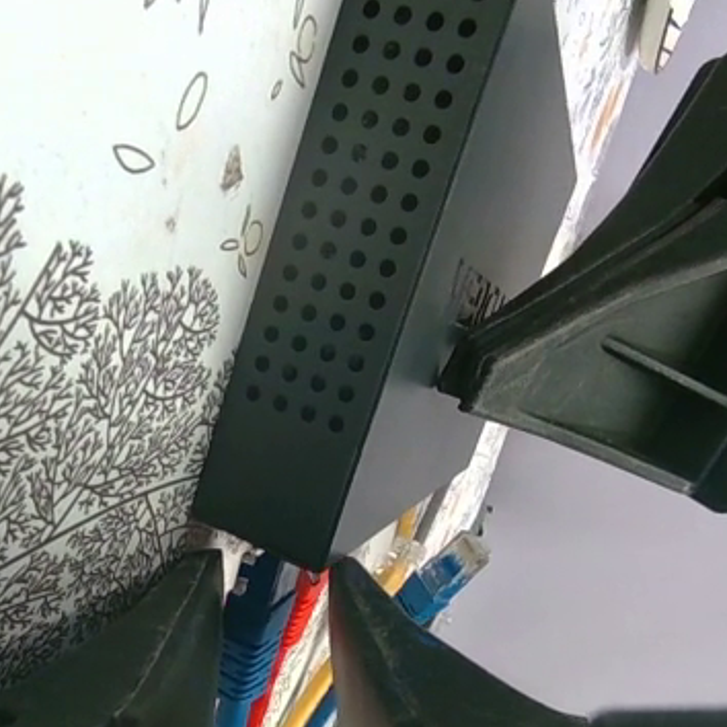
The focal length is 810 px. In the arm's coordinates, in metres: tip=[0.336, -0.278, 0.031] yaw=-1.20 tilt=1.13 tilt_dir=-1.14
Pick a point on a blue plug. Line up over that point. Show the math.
Blue plug: at (249, 633)
Spot straight below the gripper: (272, 569)
Error right in the picture ≈ -0.008 m
Error up in the picture ≈ -0.011 m
Picture right, in the arm's axes = (cos(yaw), sin(yaw)) = (cos(-1.20), sin(-1.20)) = (0.362, -0.932)
Picture up, in the arm's axes = (-sin(yaw), cos(yaw)) = (0.932, 0.362)
Move = error right × picture right + error up × picture up = -0.008 × (0.362, -0.932) + (-0.011) × (0.932, 0.362) = (-0.013, 0.003) m
Target = tip + move = (0.336, -0.278) + (-0.013, 0.003) = (0.323, -0.275) m
Distance to move = √((-0.013)² + 0.003²) = 0.013 m
Lined up before moving (within 0.02 m)? 0.013 < 0.02, so yes
